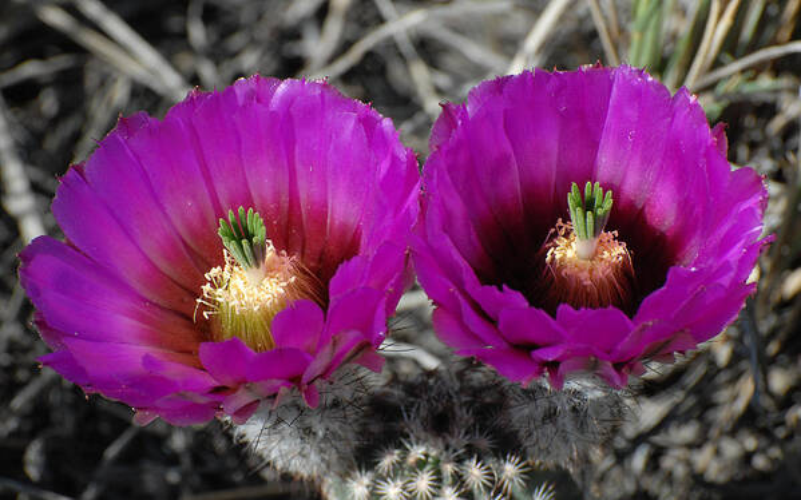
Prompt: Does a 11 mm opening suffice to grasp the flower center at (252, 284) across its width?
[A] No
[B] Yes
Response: A

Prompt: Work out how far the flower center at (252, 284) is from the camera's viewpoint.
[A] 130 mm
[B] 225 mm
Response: B

